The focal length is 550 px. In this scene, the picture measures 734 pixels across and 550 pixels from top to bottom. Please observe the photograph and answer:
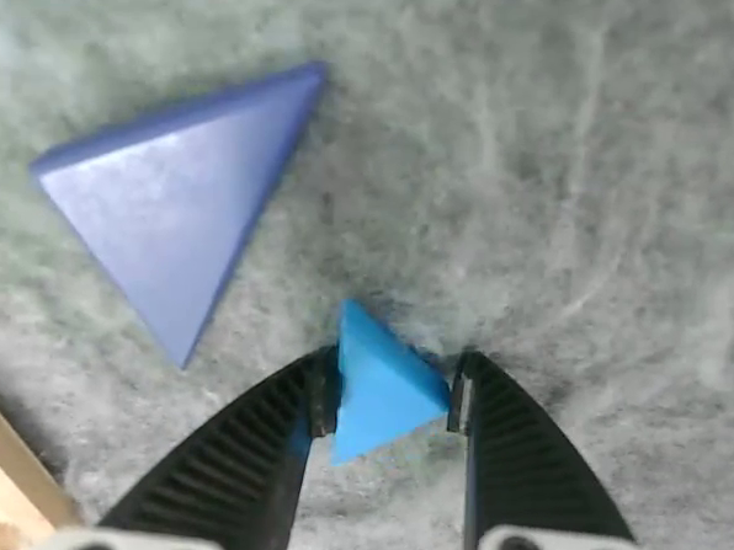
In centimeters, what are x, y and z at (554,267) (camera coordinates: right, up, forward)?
(3.5, 0.1, 10.4)

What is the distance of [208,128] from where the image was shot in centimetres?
8.4

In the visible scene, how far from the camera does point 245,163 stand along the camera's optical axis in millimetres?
87

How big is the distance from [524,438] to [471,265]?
0.03 metres

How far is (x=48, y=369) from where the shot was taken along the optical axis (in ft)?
0.41

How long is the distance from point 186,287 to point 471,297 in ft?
0.18

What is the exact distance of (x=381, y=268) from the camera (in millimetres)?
106

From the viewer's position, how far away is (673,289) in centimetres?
10.5

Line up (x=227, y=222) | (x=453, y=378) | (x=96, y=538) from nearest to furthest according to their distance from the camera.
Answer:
(x=96, y=538) → (x=227, y=222) → (x=453, y=378)

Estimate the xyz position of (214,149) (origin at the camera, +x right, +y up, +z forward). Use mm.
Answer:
(-23, 19, 86)

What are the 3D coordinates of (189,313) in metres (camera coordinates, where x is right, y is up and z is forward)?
(-0.033, -0.007, 0.105)

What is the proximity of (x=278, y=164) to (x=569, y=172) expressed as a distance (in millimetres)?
48

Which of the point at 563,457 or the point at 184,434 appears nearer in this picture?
the point at 563,457

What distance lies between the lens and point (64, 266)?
0.354 ft

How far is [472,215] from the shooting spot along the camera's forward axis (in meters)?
0.10

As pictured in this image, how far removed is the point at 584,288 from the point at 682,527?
0.09 metres

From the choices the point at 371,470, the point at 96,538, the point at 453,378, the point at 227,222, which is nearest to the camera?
the point at 96,538

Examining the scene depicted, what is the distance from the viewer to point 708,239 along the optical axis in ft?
0.33

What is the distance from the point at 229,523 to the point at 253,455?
14 millimetres

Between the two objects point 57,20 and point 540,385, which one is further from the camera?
point 540,385

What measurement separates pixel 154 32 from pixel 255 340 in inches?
2.38

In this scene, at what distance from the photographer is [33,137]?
0.09 m
